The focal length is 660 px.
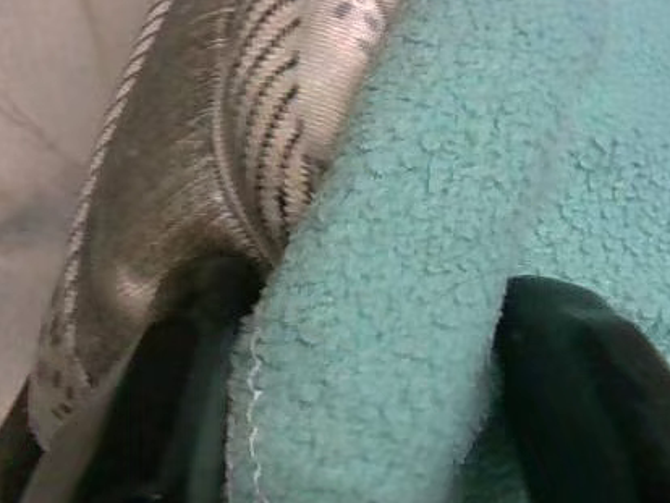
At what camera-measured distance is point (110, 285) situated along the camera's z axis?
10.9 centimetres

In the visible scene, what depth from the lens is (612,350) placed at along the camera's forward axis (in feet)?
0.232

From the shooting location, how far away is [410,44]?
0.280ft

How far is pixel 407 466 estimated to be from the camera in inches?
2.79

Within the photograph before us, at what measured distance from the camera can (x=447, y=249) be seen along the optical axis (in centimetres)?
7.7

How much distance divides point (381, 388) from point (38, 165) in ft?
1.718

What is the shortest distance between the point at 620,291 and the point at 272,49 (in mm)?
64

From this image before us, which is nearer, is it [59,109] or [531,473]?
[531,473]

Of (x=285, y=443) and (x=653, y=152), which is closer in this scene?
(x=285, y=443)

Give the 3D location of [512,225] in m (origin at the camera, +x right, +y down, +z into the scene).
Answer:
(0.022, -0.003, 0.083)

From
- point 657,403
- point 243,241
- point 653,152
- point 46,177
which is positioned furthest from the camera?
point 46,177

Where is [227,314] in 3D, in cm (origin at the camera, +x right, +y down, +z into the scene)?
(-1.3, 0.7, 7.7)

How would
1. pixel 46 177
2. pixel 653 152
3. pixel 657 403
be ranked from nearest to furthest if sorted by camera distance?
pixel 657 403
pixel 653 152
pixel 46 177

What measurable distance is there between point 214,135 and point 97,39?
55.2 cm

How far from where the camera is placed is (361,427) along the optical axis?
0.070 metres

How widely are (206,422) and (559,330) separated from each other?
4.0cm

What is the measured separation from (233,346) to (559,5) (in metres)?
0.067

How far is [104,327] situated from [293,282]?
50 millimetres

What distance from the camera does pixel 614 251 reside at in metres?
0.103

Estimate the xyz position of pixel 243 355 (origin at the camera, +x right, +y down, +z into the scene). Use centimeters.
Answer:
(-1.0, 1.2, 7.5)

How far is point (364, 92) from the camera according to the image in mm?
84

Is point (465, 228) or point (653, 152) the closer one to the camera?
point (465, 228)

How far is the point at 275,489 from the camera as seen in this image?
0.068 metres
